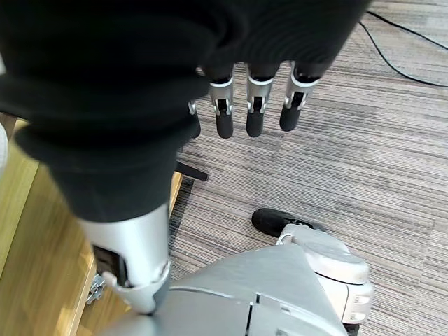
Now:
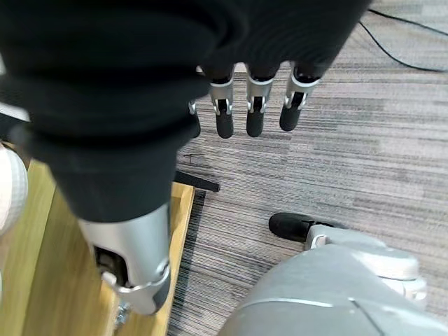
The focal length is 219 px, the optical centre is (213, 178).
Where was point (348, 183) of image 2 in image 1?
[332, 186]
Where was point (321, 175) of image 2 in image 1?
[308, 175]
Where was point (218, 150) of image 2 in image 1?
[210, 139]
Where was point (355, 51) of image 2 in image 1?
[356, 55]
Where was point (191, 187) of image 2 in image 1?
[179, 174]
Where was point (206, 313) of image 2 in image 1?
hidden
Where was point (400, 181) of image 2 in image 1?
[382, 189]
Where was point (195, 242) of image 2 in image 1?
[178, 228]
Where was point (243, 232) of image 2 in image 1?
[226, 223]
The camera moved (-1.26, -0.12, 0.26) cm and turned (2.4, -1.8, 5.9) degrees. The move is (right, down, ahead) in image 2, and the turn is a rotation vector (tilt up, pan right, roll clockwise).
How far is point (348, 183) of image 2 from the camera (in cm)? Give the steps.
In image 1: (332, 186)
Lens distortion: small
Corrected for the turn = (332, 186) rotated by (-2.4, 1.8, -5.9) degrees = (342, 183)
Shift in x = 342 - 348 = -6 px, too small to triangulate
Estimated depth ≈ 53.4 cm
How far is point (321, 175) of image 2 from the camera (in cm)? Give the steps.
In image 1: (308, 175)
Lens distortion: small
Corrected for the turn = (308, 175) rotated by (-2.4, 1.8, -5.9) degrees = (316, 174)
Shift in x = 316 - 321 = -5 px, too small to triangulate
Estimated depth ≈ 55.9 cm
